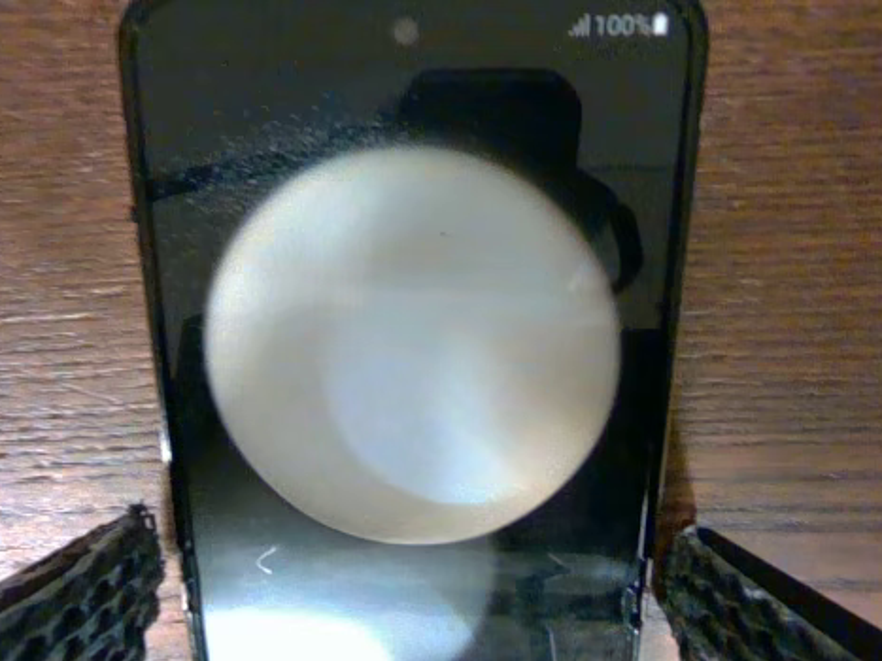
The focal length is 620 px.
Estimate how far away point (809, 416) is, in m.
0.093
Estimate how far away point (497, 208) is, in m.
0.083
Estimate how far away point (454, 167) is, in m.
0.082
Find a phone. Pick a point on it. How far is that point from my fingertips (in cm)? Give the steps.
Where the fingertips would meet: pixel (420, 558), depth ≈ 9.5 cm
Phone: pixel (276, 84), depth ≈ 8.1 cm
Forward = object depth - fingertip depth = 8.1 - 9.5 = -1.4 cm
Right of the fingertips ≈ -1.9 cm
Down from the fingertips ≈ -6.8 cm
Straight-line distance = √(forward² + right² + down²) = √((-1.4)² + (-1.9)² + (-6.8)²) = 7.2 cm
